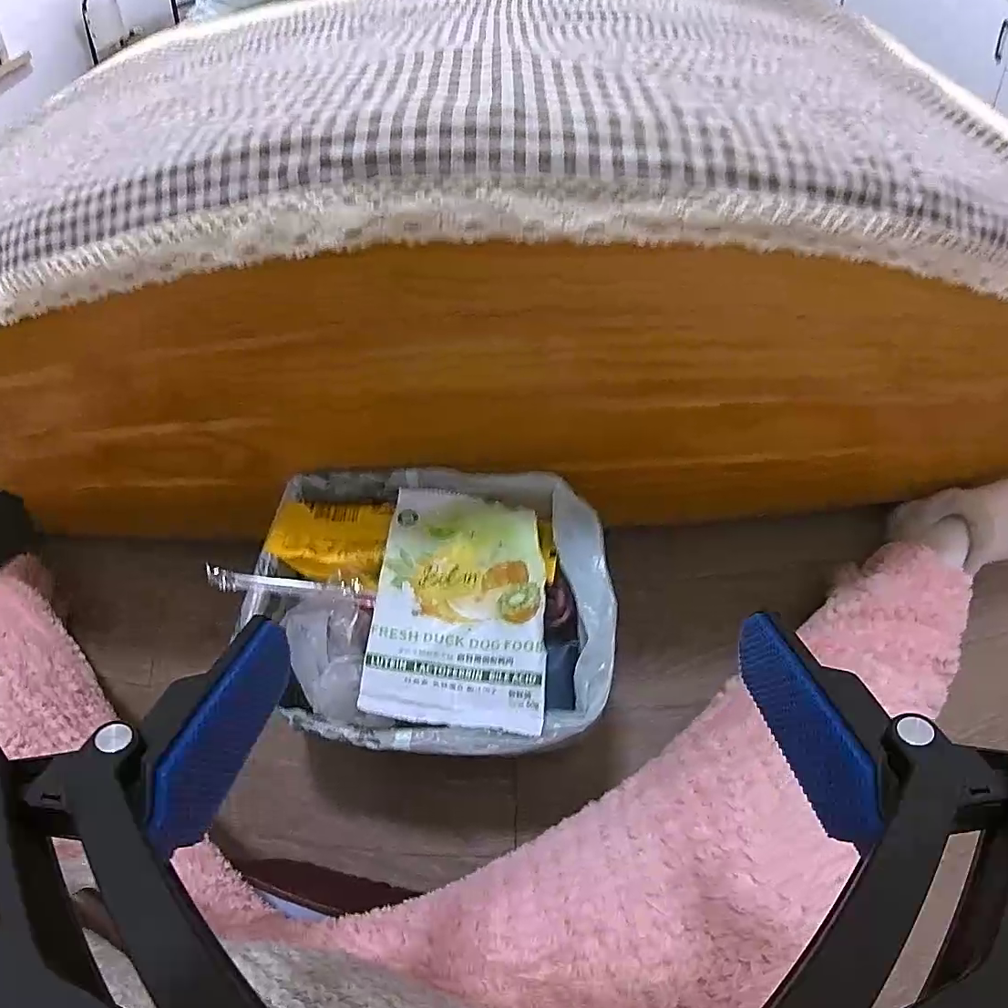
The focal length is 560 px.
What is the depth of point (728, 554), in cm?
58.4
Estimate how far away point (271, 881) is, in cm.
27.3
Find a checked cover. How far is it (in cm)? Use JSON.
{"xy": [483, 118], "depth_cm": 25.4}
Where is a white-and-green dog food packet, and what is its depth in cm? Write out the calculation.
Position in the image: (460, 626)
Endpoints: (376, 600), (542, 620)
Size in the image = sqrt((542 - 376)^2 + (620 - 600)^2) = 167 px
Real size ≈ 11.9 cm
Depth = focal length * real size / size in the image = 560 * 11.9 / 167 = 39.9 cm
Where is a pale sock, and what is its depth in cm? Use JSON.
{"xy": [973, 521], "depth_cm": 48.9}
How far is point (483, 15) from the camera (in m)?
0.459
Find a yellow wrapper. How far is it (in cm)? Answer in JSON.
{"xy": [319, 535], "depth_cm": 41.7}
